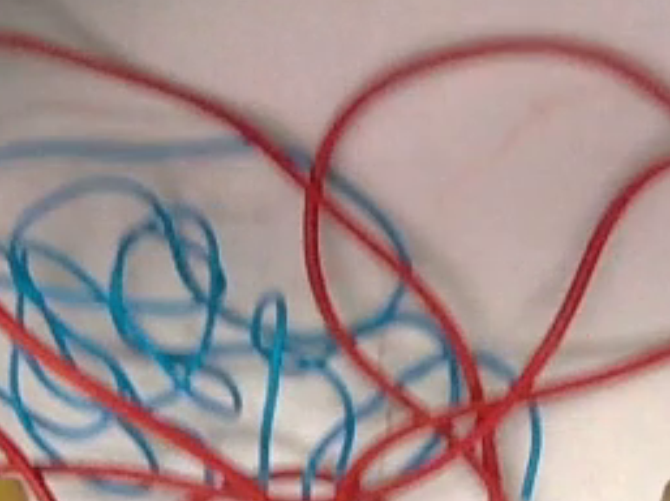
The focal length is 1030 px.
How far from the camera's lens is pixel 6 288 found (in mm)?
248

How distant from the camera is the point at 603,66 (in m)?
0.207

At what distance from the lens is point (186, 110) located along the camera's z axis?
230 mm

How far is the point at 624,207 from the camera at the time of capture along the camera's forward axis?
0.689 feet

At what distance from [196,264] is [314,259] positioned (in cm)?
2.8

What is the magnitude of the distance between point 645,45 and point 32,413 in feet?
0.540

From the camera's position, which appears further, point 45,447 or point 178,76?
point 45,447

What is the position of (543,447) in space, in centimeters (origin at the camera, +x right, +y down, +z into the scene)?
(4.5, 4.2, 22.3)

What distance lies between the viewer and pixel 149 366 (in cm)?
24.1

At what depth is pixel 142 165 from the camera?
234 mm

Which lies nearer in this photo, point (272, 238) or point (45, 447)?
point (272, 238)

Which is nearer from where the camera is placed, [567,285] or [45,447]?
[567,285]

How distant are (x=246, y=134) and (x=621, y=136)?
80 mm

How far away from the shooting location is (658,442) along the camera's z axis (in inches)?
8.54

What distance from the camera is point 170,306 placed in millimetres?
238

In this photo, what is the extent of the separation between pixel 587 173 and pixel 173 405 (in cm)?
10.8

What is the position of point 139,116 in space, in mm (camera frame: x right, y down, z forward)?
(-45, -31, 233)

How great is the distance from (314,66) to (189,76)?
2.9 centimetres

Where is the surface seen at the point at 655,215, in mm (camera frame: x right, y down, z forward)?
(66, -7, 210)

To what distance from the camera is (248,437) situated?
0.783ft
